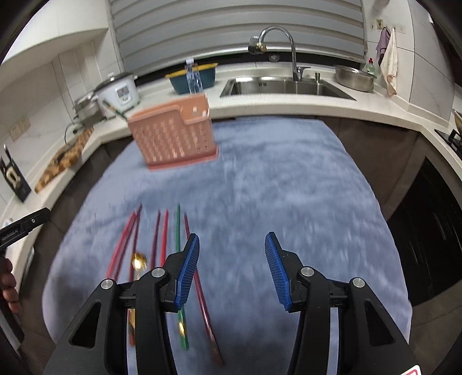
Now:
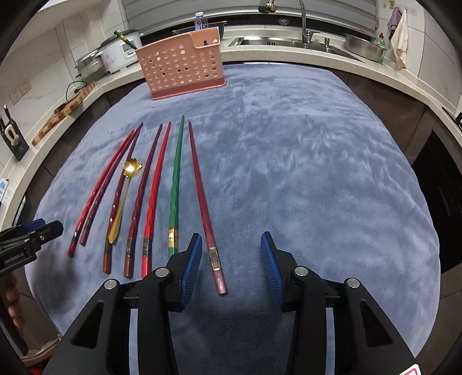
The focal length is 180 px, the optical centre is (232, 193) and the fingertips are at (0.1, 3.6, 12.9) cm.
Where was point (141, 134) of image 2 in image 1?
[141, 219]
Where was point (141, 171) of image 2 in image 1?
[147, 265]
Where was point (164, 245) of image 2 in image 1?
[176, 332]
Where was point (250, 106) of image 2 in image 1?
[240, 194]
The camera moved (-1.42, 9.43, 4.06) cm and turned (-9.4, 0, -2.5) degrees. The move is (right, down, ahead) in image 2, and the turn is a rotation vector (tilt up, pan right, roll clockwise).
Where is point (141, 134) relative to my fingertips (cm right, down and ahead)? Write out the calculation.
In image 1: (141, 219)
Lens distortion: too large to triangulate
Estimated depth: about 27.1 cm
Right of the camera: about -15.9 cm
Down from the camera: about -10.4 cm
Offset = (right, down, depth) - fingertips = (-15.9, -10.4, 27.1) - (0.1, 3.6, 12.9) = (-16.0, -14.0, 14.2) cm
Between the fingers? no
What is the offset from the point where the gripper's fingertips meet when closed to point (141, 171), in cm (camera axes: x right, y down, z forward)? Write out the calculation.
In image 1: (147, 265)
Lens distortion: too large to triangulate
Estimated depth: about 21.5 cm
Right of the camera: about -12.1 cm
Down from the camera: about -3.0 cm
Offset = (right, down, depth) - fingertips = (-12.1, -3.0, 21.5) - (0.1, 3.6, 12.9) = (-12.2, -6.6, 8.6) cm
Between the fingers? no
